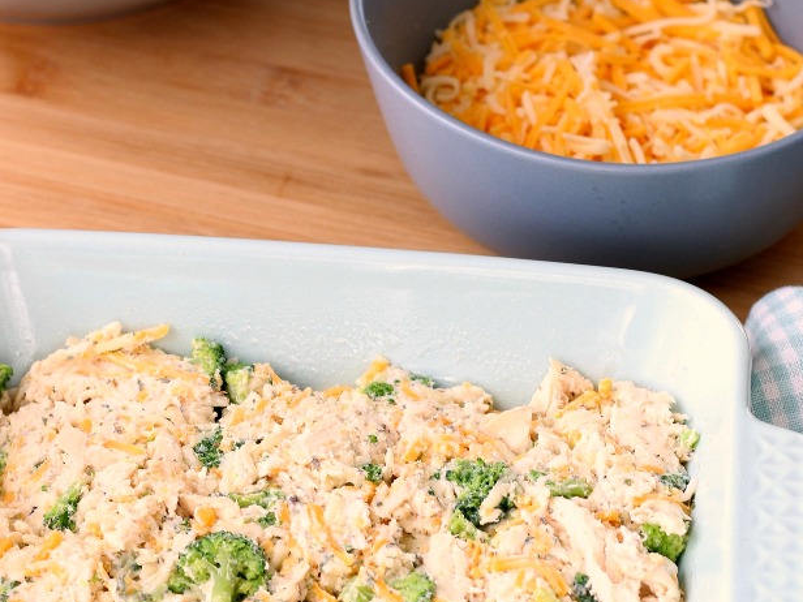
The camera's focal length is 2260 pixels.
Quick one: the shredded cheddar cheese at (623, 69) nearer the lens than the broccoli floret at (219, 570)? Return a boolean.

False

Point (95, 381) is how far from the camera, in cm? Round it.

67

how far away is point (325, 413) from the shredded cheddar cheese at (623, 69)
Report lengths in cm. Round it.

18

